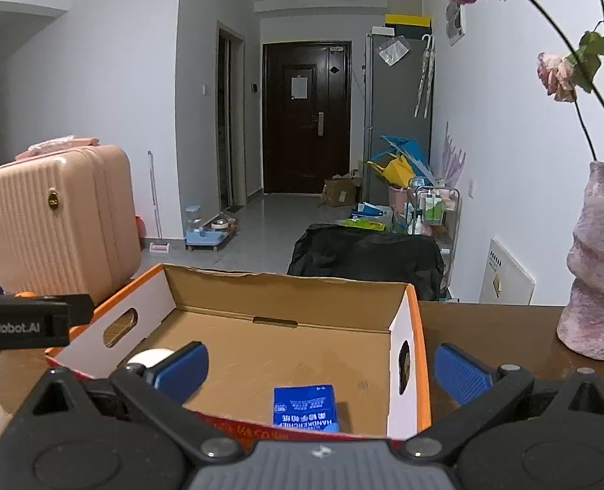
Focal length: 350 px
Looking at the surface at (198, 169) and the surface at (150, 80), what sits nearer the lens is the surface at (150, 80).
Looking at the surface at (173, 140) and the surface at (440, 39), what sits nearer the lens is the surface at (440, 39).
From the lens, the surface at (104, 106) is about 249 centimeters away.
The direct distance between the surface at (387, 137) and the surface at (114, 63) works out to 237 centimeters.
The estimated depth of the surface at (114, 63) from the camera is 235 centimeters.
The estimated depth of the surface at (387, 137) from the camera is 252 centimeters.
The surface at (173, 140) lies at a distance from the surface at (198, 169) of about 50 centimeters.
